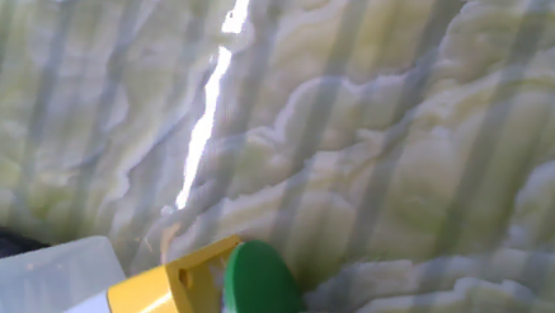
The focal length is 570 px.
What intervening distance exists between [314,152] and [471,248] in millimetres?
89

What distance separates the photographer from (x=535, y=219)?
0.830 feet

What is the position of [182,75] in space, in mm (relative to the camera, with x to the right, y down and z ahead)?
(-51, -43, 312)

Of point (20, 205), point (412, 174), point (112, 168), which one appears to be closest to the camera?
point (412, 174)

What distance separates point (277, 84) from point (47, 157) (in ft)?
0.49

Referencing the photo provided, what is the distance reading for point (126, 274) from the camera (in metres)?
0.33

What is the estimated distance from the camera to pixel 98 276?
0.30 meters

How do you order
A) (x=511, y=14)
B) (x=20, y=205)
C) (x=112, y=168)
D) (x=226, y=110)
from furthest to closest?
(x=20, y=205)
(x=112, y=168)
(x=226, y=110)
(x=511, y=14)

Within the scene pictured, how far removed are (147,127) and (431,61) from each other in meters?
0.16

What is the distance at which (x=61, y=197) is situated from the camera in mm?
346

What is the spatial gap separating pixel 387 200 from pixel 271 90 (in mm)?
81

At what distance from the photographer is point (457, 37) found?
259mm

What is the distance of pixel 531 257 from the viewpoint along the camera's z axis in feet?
0.84

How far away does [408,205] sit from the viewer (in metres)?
0.27

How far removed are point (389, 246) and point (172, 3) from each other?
170 millimetres

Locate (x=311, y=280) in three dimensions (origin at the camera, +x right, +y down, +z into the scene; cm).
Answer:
(1.8, 6.4, 29.4)

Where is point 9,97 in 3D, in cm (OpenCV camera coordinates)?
(-15.7, -3.5, 35.4)

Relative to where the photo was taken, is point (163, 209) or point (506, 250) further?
point (163, 209)

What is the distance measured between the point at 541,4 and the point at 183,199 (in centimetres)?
20.2

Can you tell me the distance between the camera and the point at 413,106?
10.59 inches

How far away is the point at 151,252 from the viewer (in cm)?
32.6

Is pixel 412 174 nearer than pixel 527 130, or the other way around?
pixel 527 130

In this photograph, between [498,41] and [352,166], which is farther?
[352,166]
